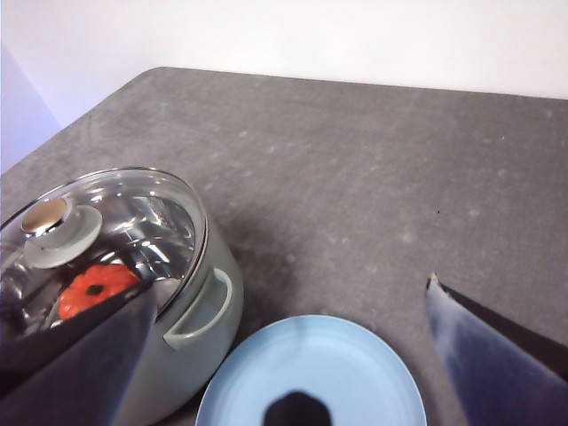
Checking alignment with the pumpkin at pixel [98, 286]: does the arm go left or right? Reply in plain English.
The pumpkin at pixel [98, 286] lies to the gripper's left.
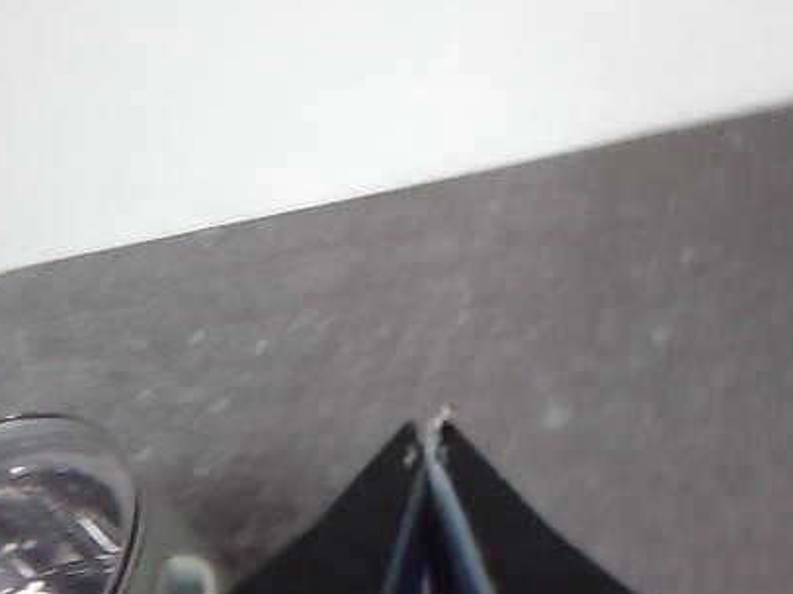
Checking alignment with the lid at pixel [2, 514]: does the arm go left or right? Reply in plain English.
The lid at pixel [2, 514] lies to the gripper's left.
